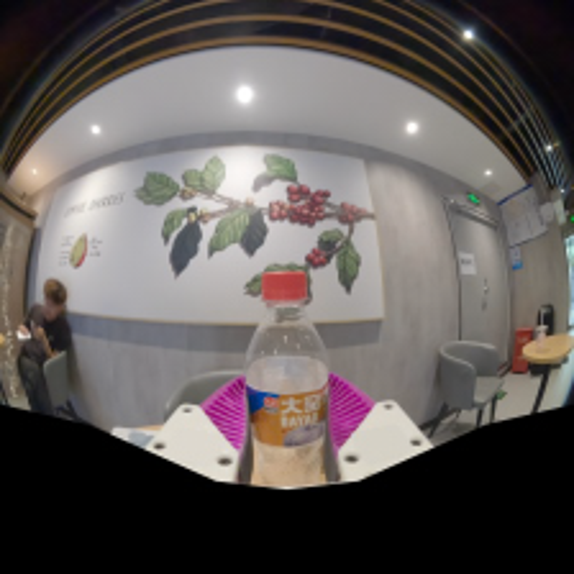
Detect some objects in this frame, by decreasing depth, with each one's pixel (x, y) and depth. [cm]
- white paper notice: [467, 260]; 166.0 cm
- coffee plant wall picture: [190, 237]; 123.2 cm
- gray chair: [201, 388]; 98.6 cm

